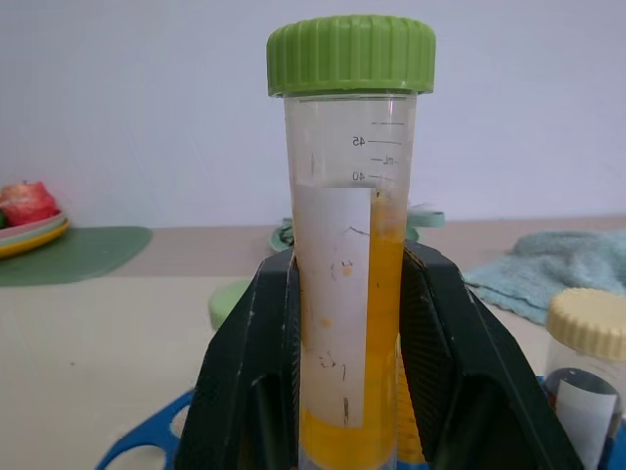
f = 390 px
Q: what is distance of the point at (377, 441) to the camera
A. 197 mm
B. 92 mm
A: B
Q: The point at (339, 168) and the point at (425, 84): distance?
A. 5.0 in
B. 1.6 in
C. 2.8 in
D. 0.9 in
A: D
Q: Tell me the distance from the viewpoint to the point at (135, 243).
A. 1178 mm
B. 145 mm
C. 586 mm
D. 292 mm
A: C
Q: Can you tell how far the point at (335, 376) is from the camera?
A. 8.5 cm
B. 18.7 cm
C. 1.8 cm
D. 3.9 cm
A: A
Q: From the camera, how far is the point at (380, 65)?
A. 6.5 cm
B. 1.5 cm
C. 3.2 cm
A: A
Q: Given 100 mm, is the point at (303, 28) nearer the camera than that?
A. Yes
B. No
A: A
